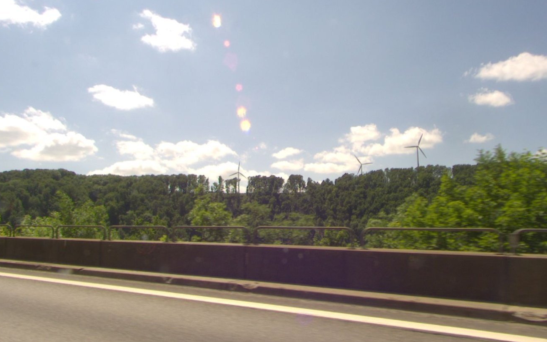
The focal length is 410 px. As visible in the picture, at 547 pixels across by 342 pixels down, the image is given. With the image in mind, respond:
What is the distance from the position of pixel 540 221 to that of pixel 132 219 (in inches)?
886

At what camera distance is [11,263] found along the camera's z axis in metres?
12.5

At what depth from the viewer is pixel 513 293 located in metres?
6.14

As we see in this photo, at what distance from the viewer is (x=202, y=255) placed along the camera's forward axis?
9.48m

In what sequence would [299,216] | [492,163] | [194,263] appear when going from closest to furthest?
[194,263] < [492,163] < [299,216]

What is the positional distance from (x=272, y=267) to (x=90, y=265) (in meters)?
5.99

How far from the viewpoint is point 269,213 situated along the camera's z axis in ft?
52.1

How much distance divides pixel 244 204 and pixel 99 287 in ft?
24.9

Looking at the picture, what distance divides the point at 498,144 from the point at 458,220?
4.75 metres

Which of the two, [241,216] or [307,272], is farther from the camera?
[241,216]

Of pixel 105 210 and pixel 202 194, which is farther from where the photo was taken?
pixel 105 210

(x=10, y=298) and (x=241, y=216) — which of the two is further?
(x=241, y=216)

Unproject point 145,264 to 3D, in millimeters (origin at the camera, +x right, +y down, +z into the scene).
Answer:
(-3294, 2333, 10451)

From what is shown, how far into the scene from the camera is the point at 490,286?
634 centimetres

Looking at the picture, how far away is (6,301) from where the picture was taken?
24.2ft

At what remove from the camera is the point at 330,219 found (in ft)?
72.8

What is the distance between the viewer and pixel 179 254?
32.3 ft

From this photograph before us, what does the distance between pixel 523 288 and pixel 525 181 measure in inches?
274

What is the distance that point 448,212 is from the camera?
42.7 ft

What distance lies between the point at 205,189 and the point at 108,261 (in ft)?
21.4

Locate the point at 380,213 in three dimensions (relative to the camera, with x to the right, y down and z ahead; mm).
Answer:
(4977, 1910, 19137)

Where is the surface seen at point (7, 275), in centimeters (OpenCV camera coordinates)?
(-699, 264, 1062)

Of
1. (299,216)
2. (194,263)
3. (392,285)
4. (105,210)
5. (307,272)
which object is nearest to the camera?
(392,285)
